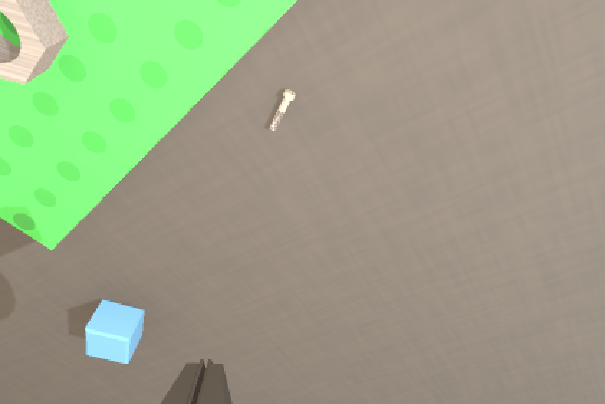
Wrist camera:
hand lined up w/ the bolt to within 1 cm? Reply YES or NO.
NO.
In gripper-forward terms, how far away is the bolt from the tips? No need to be exact.
12 cm.
What is the lateral distance, with direction, from the gripper tips to the nut? No need to be exact.
8 cm left.
Which way should I jog the tool to line it up with the cube, left or right?
Left.
In this image, how far are the gripper's fingertips from the point at (474, 286)? No need to be exact.
18 cm.
How far is the cube from me, looking through this camera? No need to be exact.
26 cm.
